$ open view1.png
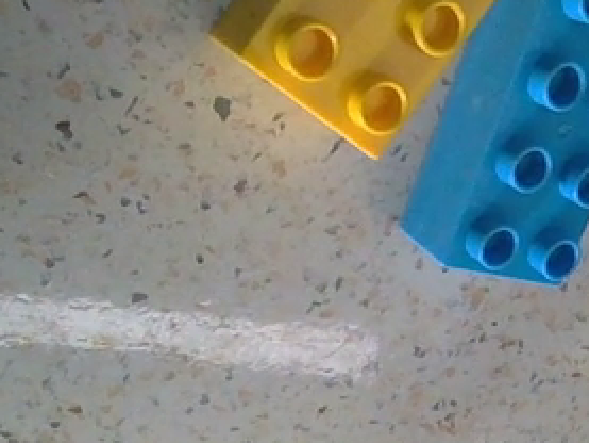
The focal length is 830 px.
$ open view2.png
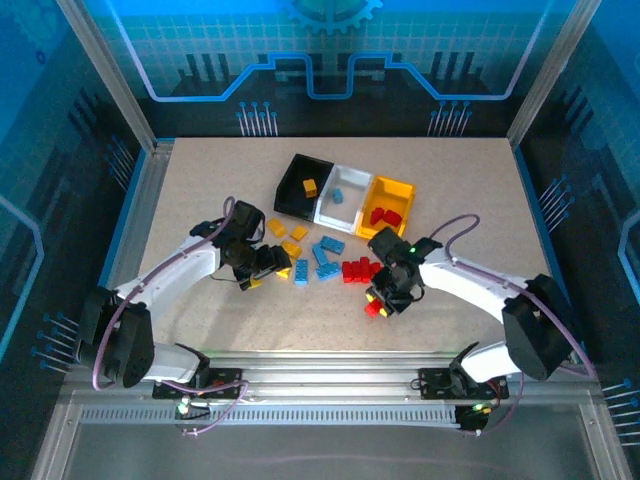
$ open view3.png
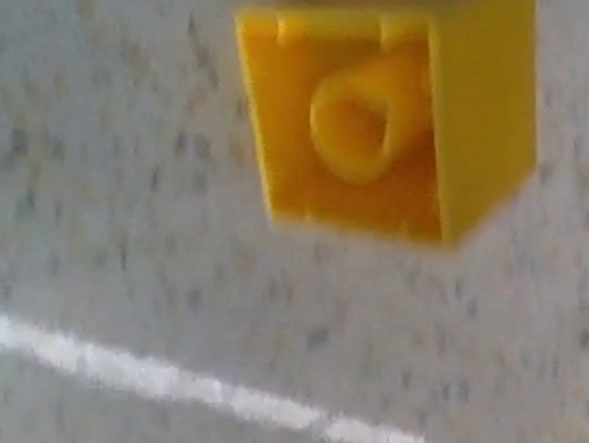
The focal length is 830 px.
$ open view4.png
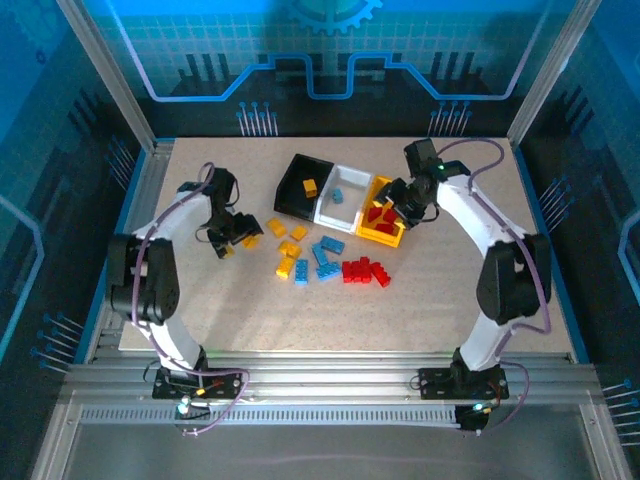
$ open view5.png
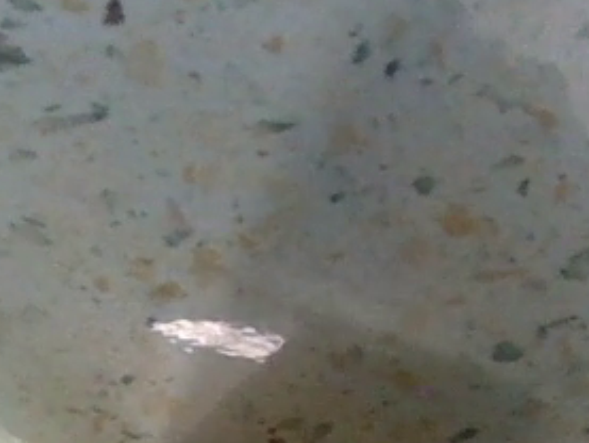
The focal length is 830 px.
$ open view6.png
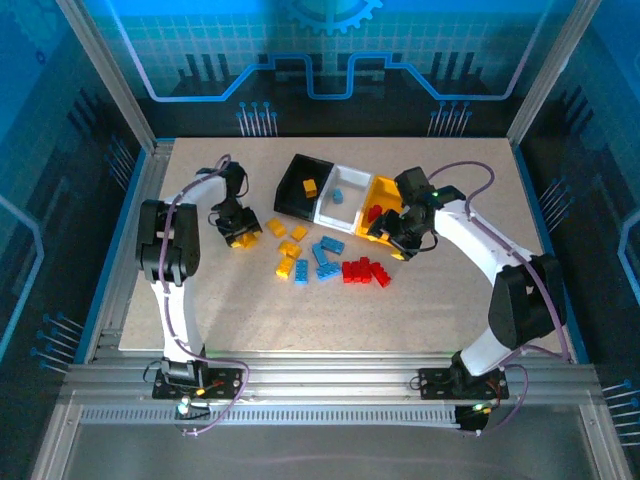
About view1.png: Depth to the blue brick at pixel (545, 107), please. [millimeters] 150 mm
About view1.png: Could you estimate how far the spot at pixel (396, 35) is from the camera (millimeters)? 137 mm
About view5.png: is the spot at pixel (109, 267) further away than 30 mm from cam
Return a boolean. true
